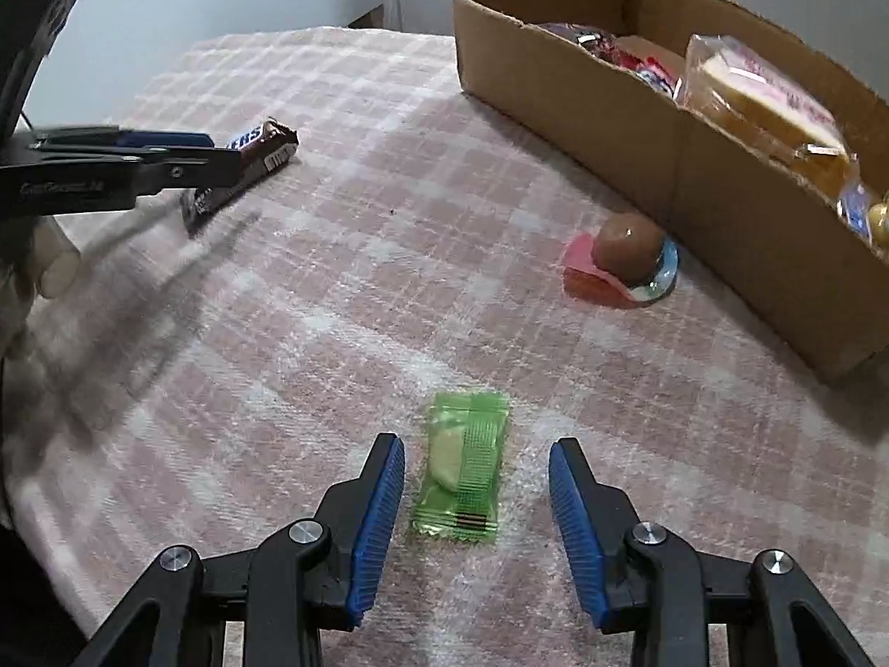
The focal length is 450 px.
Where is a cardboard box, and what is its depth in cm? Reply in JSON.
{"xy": [687, 161], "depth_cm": 13.8}
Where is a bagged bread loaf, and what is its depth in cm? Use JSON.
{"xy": [766, 110], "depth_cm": 13.3}
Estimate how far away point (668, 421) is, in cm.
13.8
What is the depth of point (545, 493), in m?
0.128
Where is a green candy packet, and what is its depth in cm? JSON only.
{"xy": [463, 468], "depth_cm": 13.0}
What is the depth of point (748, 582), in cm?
6.6
